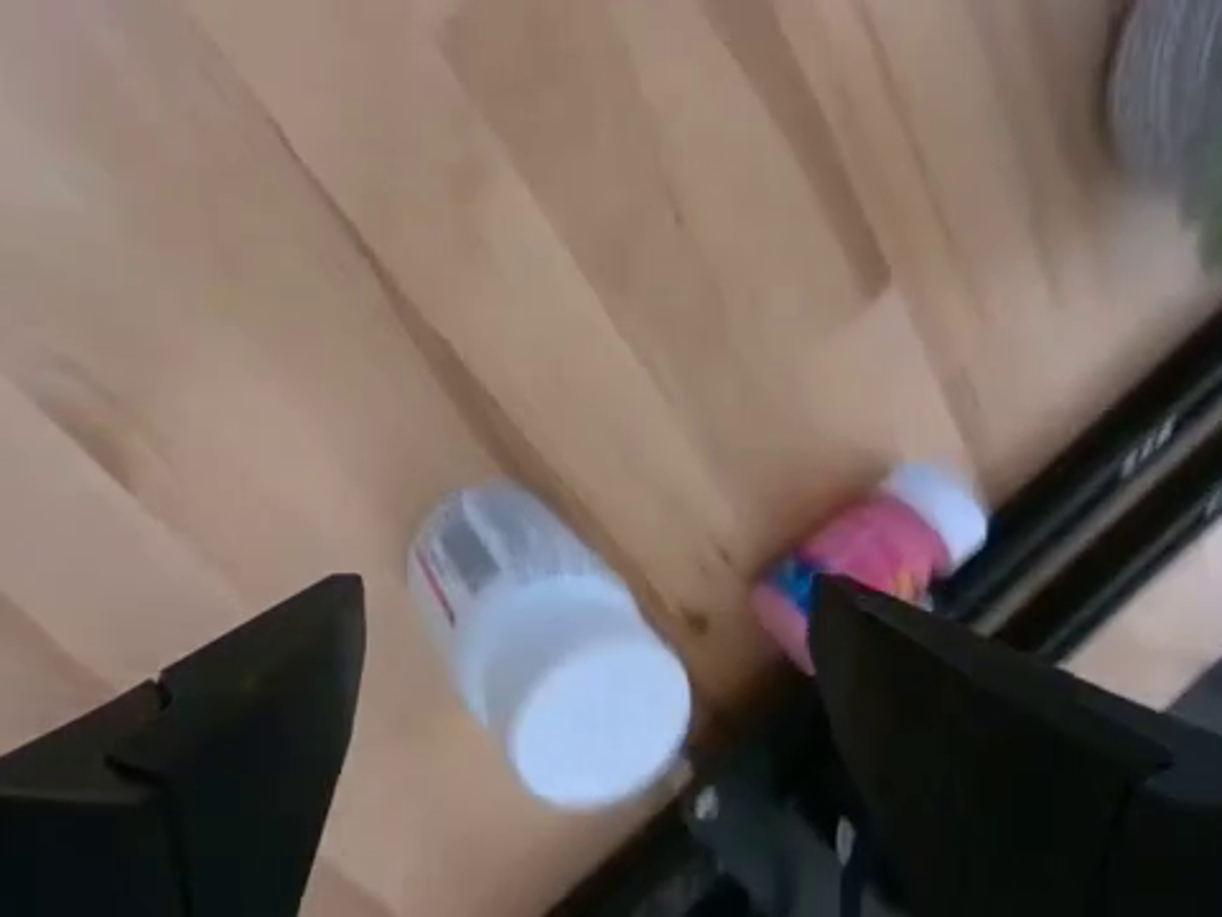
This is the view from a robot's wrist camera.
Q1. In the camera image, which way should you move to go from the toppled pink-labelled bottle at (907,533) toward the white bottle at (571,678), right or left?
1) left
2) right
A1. 1)

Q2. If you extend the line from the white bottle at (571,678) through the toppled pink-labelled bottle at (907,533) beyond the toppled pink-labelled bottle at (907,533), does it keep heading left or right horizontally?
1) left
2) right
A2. 2)

